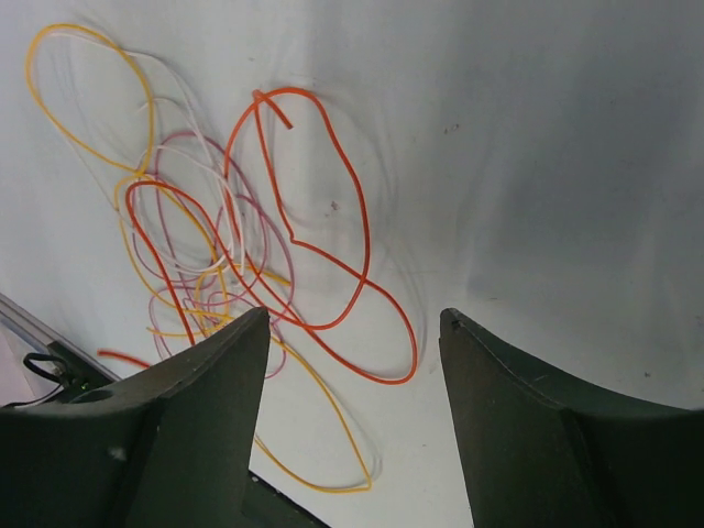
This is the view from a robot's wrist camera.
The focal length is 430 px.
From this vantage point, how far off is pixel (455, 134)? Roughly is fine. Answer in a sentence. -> Pixel (455, 134) lies at roughly 0.14 metres from the camera.
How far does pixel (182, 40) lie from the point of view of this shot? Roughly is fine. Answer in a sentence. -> Pixel (182, 40) has a depth from the camera of 0.19 metres.
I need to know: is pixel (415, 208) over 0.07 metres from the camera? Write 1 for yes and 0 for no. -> 1
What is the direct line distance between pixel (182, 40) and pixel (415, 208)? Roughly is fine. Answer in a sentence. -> distance from pixel (182, 40) to pixel (415, 208) is roughly 0.13 metres
